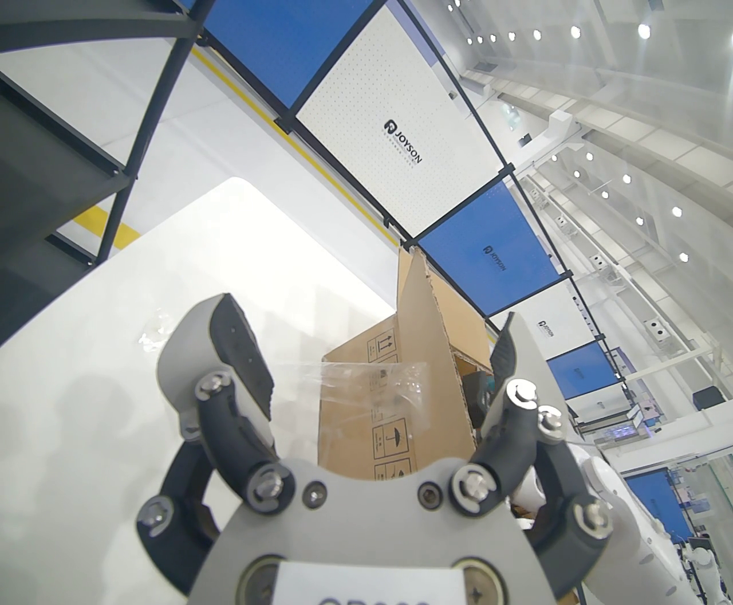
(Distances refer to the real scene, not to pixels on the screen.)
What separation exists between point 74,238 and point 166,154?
0.642 meters

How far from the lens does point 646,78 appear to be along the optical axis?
10.836ft

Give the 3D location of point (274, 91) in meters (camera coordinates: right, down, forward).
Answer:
(-0.740, -1.619, 2.011)

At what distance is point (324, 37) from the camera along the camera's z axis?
1.757 m

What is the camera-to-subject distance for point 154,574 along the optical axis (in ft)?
0.660

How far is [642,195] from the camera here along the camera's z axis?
4413 mm

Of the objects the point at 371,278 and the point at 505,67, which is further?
the point at 505,67

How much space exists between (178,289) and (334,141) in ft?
7.607

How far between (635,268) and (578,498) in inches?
282.65

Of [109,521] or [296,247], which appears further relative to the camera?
[296,247]

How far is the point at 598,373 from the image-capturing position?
399.0cm

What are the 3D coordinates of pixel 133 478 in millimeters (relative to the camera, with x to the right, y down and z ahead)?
(-208, 153, 223)

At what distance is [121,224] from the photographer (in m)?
0.938

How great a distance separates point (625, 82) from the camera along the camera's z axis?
3677 mm

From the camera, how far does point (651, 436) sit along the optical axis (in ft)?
13.123

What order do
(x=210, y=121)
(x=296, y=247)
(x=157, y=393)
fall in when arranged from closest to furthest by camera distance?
(x=157, y=393), (x=296, y=247), (x=210, y=121)

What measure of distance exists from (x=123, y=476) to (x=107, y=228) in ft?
2.337

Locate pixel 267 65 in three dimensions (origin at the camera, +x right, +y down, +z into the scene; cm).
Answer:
(-75.7, -173.3, 189.5)

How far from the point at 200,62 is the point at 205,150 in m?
0.970

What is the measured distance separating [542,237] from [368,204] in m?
1.878

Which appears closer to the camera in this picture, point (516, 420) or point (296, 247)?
point (516, 420)

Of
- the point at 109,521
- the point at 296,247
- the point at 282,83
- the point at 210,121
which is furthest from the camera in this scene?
the point at 282,83

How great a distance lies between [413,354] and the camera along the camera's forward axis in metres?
0.281
